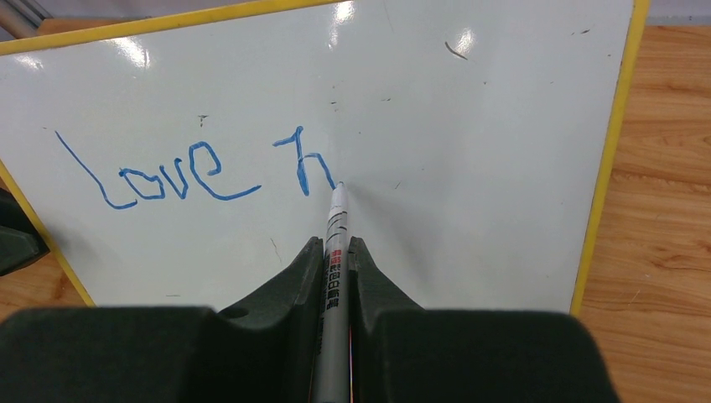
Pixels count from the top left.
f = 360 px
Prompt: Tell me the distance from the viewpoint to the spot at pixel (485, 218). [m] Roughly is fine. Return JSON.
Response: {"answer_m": 0.21}

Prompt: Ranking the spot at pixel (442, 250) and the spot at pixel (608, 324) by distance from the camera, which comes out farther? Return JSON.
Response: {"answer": "spot at pixel (608, 324)"}

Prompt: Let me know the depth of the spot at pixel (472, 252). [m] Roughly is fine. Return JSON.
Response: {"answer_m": 0.22}

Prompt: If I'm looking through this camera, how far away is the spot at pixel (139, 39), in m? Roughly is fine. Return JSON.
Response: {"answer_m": 0.18}

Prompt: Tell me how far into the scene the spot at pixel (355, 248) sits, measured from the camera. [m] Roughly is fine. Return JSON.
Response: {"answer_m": 0.13}

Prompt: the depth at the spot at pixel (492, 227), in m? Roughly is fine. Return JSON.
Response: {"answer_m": 0.21}

